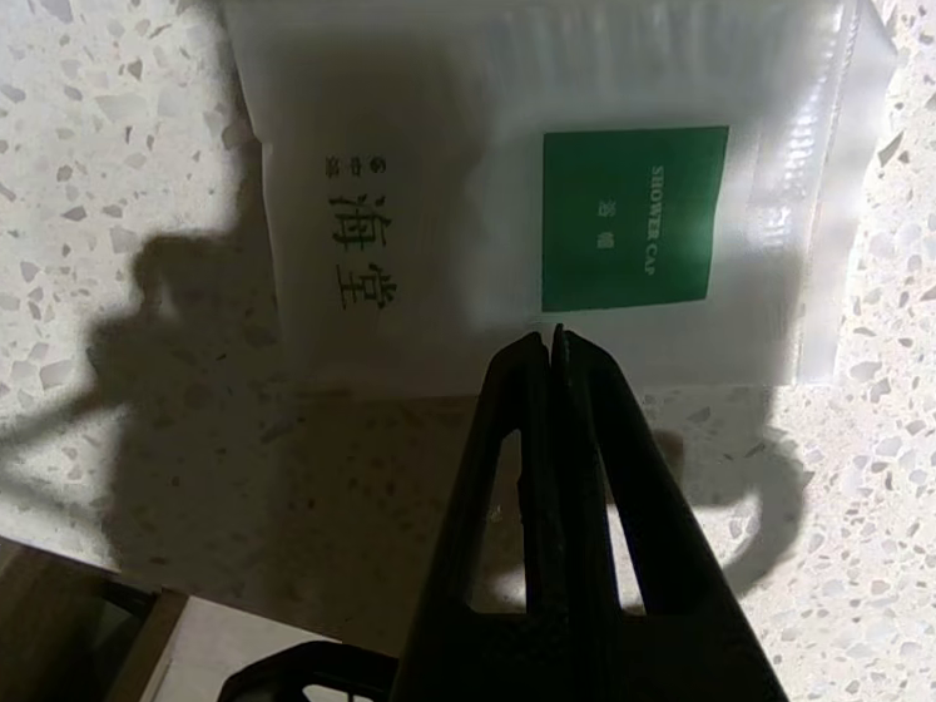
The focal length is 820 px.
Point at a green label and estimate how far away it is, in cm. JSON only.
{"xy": [629, 178], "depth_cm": 13.0}
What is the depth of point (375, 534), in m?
0.170
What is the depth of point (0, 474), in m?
0.163
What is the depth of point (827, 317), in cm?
14.7
